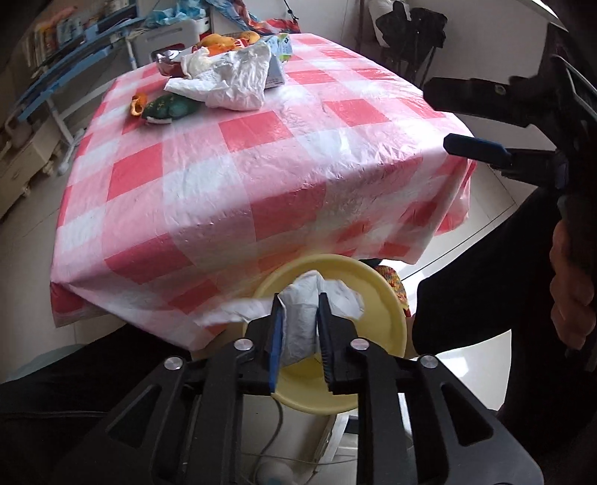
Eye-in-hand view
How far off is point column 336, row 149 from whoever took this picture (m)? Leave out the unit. 0.173
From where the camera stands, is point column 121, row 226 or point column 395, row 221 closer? point column 121, row 226
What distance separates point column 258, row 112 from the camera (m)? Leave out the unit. 0.198
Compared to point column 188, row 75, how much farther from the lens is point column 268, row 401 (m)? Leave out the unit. 0.235
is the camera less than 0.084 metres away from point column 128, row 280 nope
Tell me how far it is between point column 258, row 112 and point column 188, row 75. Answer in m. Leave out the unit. 0.106
